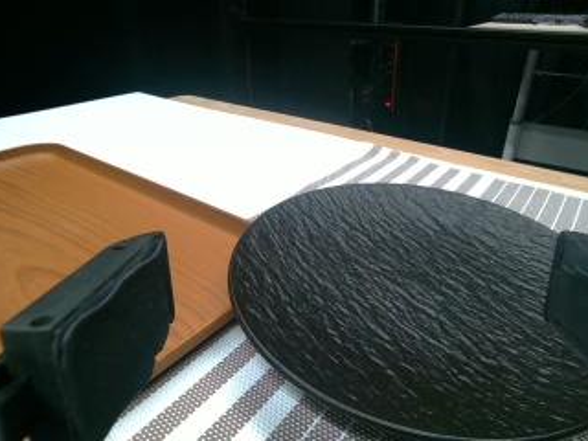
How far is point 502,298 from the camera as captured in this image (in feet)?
0.69

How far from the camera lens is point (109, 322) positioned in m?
0.07

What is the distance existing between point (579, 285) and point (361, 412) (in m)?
0.09

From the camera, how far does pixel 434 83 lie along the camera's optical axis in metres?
1.65

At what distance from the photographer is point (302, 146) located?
1.564ft

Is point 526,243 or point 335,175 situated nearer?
point 526,243

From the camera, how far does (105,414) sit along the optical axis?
68mm

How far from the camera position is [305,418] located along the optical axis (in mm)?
169

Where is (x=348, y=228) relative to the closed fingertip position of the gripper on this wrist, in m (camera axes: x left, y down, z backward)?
(-0.021, -0.001, -0.157)

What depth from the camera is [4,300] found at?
0.24 m

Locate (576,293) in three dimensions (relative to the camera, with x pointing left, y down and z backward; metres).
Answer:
(-0.058, 0.015, -0.078)

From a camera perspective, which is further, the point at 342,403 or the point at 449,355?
the point at 449,355

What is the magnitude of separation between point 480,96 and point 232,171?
1.53 m

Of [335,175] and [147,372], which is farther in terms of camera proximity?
[335,175]

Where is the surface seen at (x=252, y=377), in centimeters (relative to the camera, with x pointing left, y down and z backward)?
(1.9, 7.4, -19.0)

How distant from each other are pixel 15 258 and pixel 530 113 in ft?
5.63

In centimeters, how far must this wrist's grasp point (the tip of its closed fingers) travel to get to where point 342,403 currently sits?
6.9

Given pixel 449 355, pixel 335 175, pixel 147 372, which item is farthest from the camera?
pixel 335 175

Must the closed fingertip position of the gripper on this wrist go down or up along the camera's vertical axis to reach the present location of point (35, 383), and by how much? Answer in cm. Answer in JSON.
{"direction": "down", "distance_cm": 1.7}

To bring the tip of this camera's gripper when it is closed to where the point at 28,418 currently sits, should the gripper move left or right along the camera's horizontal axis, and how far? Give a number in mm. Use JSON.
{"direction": "left", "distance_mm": 55}

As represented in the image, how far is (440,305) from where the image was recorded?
20.9 centimetres

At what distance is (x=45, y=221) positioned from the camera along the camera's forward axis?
1.076 ft

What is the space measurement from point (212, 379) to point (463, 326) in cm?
12.6

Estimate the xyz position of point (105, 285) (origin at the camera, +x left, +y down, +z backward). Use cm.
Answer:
(3.3, 1.1, -7.2)

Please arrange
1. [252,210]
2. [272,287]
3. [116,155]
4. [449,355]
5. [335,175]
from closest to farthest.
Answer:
1. [449,355]
2. [272,287]
3. [252,210]
4. [335,175]
5. [116,155]

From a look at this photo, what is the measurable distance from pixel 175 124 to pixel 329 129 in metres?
0.21

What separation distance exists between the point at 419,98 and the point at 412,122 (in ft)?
0.38
